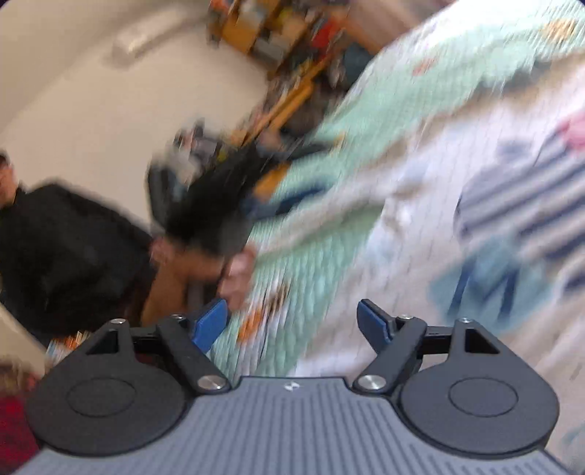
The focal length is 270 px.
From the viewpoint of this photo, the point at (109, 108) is 1.62 metres away.
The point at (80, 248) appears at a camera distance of 0.58 metres.
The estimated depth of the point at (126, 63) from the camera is 1.68 metres.
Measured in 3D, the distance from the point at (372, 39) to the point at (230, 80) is 1.29 metres.
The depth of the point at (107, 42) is 1.58 metres.
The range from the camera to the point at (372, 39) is 1.70 metres.
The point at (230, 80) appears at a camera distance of 2.13 metres.
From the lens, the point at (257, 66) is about 2.29 metres away.
